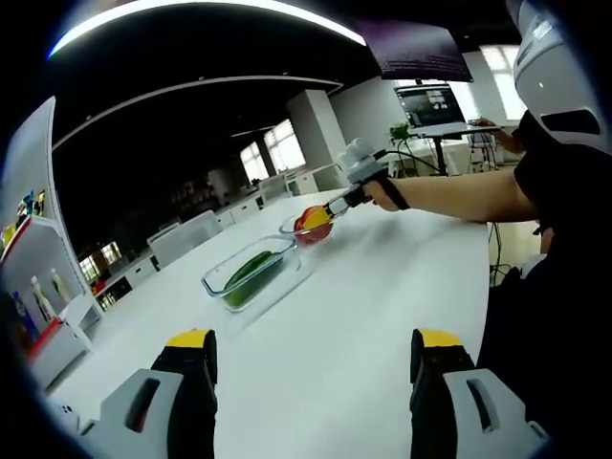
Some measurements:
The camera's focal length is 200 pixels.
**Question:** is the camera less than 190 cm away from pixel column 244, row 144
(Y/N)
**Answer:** N

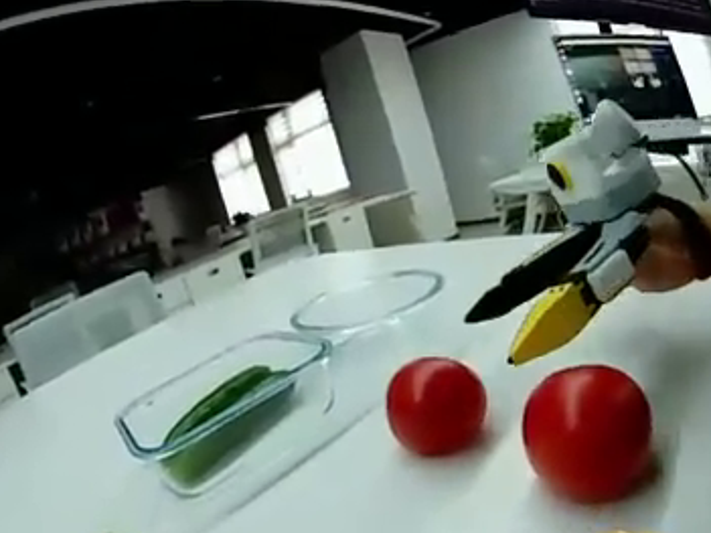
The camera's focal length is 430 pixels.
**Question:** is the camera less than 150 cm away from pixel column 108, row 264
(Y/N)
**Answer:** N

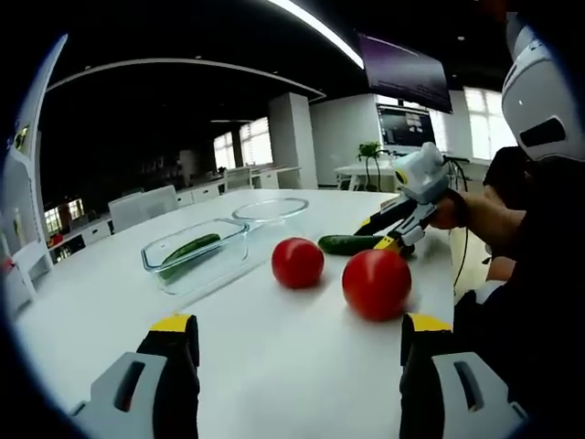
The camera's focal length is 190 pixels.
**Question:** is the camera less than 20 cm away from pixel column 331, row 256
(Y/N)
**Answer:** N

